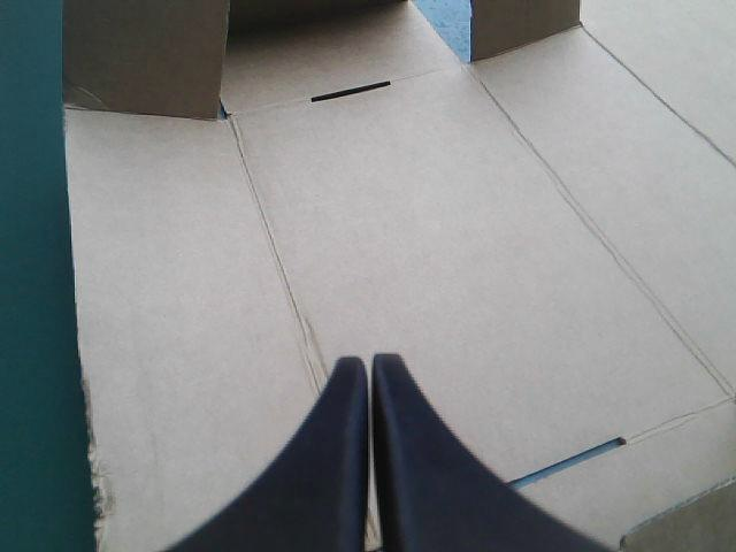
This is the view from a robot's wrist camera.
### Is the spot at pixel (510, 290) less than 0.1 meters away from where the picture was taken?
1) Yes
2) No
2) No

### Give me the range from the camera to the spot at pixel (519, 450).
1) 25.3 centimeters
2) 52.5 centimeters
1) 25.3 centimeters

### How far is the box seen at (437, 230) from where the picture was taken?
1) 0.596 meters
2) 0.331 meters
2) 0.331 meters

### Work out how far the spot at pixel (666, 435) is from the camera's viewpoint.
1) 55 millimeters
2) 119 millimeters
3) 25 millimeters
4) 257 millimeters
4) 257 millimeters

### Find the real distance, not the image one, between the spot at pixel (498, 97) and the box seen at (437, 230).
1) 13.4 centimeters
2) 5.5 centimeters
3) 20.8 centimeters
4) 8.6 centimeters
1) 13.4 centimeters

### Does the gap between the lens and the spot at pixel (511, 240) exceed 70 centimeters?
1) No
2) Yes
1) No

